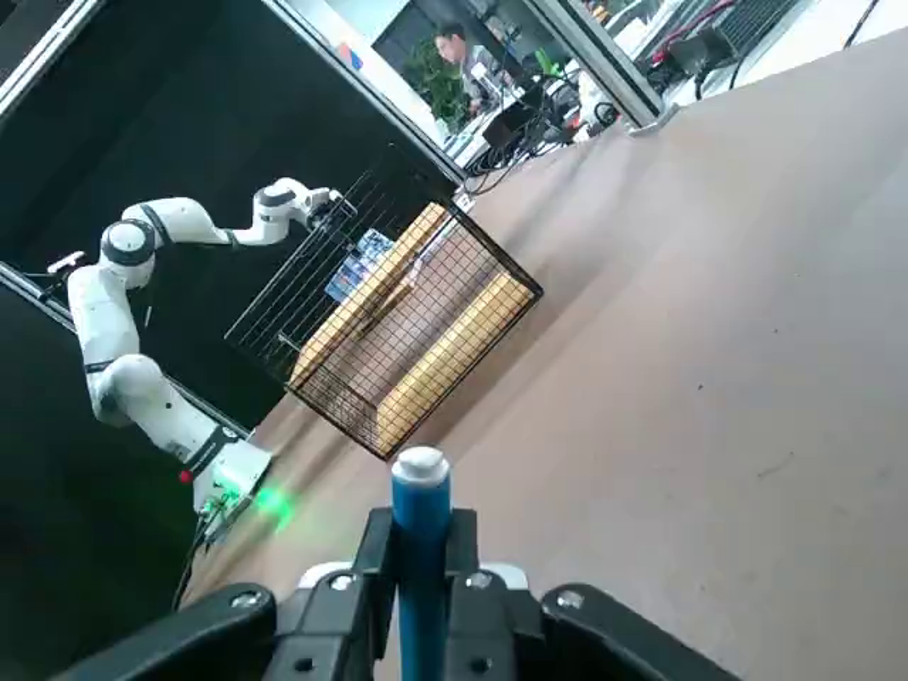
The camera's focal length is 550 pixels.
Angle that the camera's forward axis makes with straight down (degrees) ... 73
